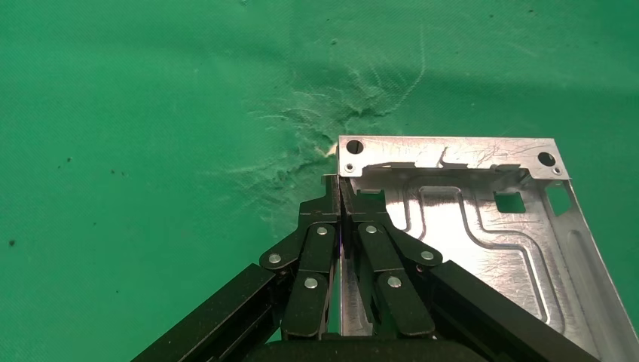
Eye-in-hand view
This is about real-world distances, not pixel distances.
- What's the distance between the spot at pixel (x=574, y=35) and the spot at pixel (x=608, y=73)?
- It comes to 2.9 cm.
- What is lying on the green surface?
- A silver part with holes and raised grooves is lying on the green surface.
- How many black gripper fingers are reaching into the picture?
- Two fingers.
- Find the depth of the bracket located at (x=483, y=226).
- Roughly 15.3 cm.
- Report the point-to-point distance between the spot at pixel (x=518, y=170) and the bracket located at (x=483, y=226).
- Roughly 3.1 cm in a straight line.
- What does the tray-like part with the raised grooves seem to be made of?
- It seems to be made of shiny, silver-coloured sheet metal.
